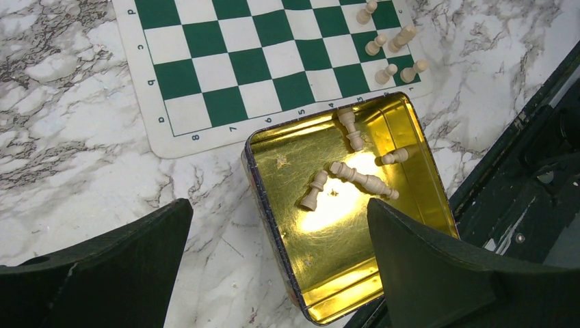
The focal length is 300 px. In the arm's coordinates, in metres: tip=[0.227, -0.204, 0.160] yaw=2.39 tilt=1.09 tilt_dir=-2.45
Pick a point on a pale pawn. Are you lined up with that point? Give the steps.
Pale pawn: pixel (308, 201)
Where the gripper would land, going straight down: (247, 216)
Offset right in the picture ~ 0.056 m
Offset up in the picture ~ 0.013 m
Picture right, in the arm's axes = (cos(yaw), sin(yaw)) = (cos(2.39), sin(2.39)) = (-0.731, 0.683)
Picture up, in the arm's axes = (-sin(yaw), cos(yaw)) = (-0.683, -0.731)
Move = offset right * picture right + offset up * picture up = 0.056 * (-0.731, 0.683) + 0.013 * (-0.683, -0.731) = (-0.050, 0.029) m
Goal = tip + move = (0.227, -0.204) + (-0.050, 0.029) = (0.177, -0.175) m
Distance to move = sqrt((-0.050)**2 + 0.029**2) = 0.058 m
Lined up (within 0.02 m)? 0.058 >= 0.02, so no
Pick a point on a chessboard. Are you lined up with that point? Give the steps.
Chessboard: pixel (244, 64)
Where the gripper would land, going straight down: (247, 216)
Offset right in the picture ~ -0.009 m
Offset up in the picture ~ 0.156 m
Picture right, in the arm's axes = (cos(yaw), sin(yaw)) = (cos(2.39), sin(2.39)) = (-0.731, 0.683)
Picture up, in the arm's axes = (-sin(yaw), cos(yaw)) = (-0.683, -0.731)
Move = offset right * picture right + offset up * picture up = -0.009 * (-0.731, 0.683) + 0.156 * (-0.683, -0.731) = (-0.100, -0.120) m
Goal = tip + move = (0.227, -0.204) + (-0.100, -0.120) = (0.127, -0.324) m
Distance to move = sqrt((-0.100)**2 + (-0.120)**2) = 0.156 m
Lined up (within 0.02 m)? 0.156 >= 0.02, so no
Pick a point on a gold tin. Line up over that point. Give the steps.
Gold tin: pixel (319, 238)
Where the gripper would land, going straight down: (247, 216)
Offset right in the picture ~ 0.071 m
Offset up in the picture ~ -0.022 m
Picture right, in the arm's axes = (cos(yaw), sin(yaw)) = (cos(2.39), sin(2.39)) = (-0.731, 0.683)
Picture up, in the arm's axes = (-sin(yaw), cos(yaw)) = (-0.683, -0.731)
Move = offset right * picture right + offset up * picture up = 0.071 * (-0.731, 0.683) + (-0.022) * (-0.683, -0.731) = (-0.037, 0.065) m
Goal = tip + move = (0.227, -0.204) + (-0.037, 0.065) = (0.190, -0.139) m
Distance to move = sqrt((-0.037)**2 + 0.065**2) = 0.075 m
Lined up already (within 0.02 m)? 0.075 >= 0.02, so no
